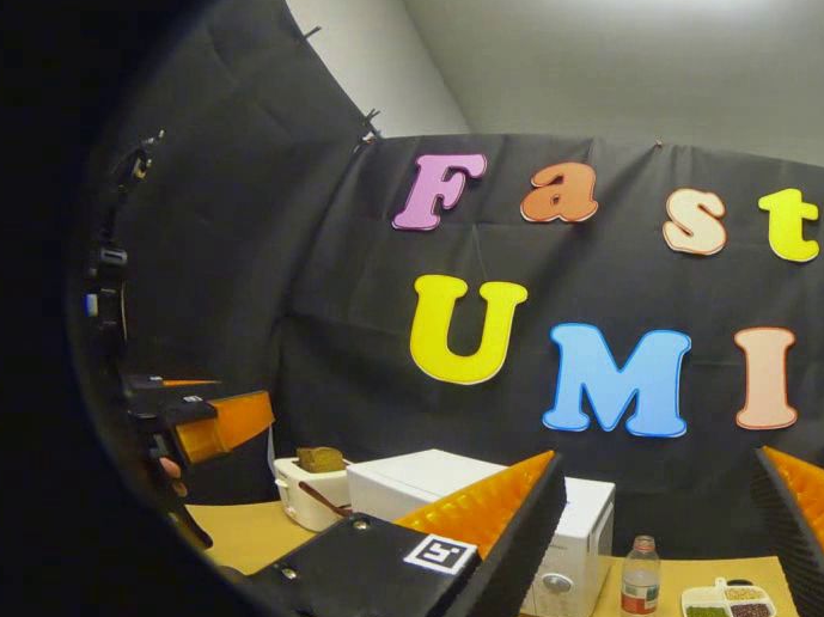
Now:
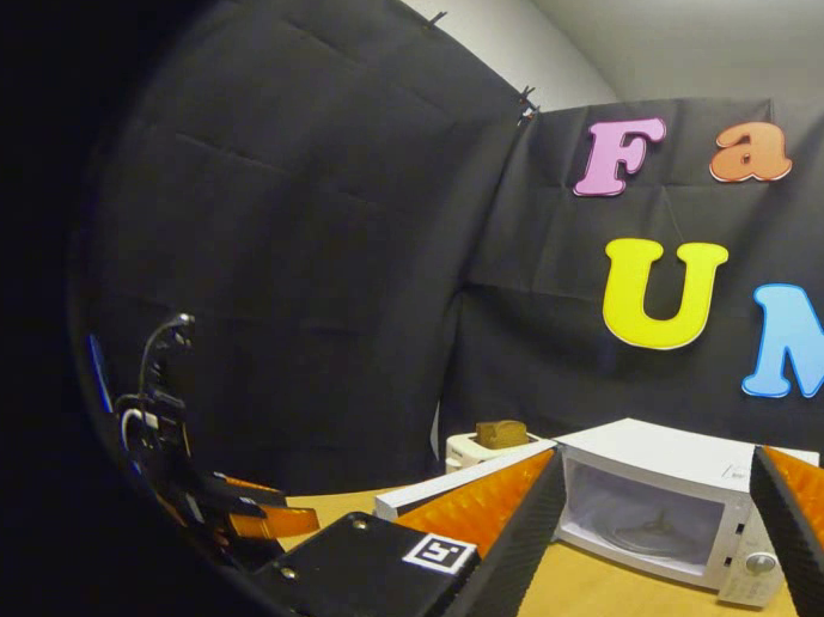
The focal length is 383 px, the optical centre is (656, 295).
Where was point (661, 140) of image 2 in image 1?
[481, 176]
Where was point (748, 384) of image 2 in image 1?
[548, 418]
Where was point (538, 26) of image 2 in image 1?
[408, 45]
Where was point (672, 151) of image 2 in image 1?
[489, 187]
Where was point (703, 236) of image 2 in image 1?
[506, 275]
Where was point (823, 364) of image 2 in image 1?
[620, 399]
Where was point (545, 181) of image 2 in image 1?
[369, 211]
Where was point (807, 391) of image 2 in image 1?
[607, 425]
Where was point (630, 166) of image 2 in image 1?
[447, 202]
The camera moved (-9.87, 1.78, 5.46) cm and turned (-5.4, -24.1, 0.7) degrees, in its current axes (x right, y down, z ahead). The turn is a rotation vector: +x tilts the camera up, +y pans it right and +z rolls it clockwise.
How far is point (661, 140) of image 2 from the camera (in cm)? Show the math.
In image 1: (481, 176)
Lens distortion: too large to triangulate
Estimated depth: about 106.2 cm
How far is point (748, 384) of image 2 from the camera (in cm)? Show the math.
In image 1: (548, 418)
Lens distortion: too large to triangulate
Estimated depth: about 85.4 cm
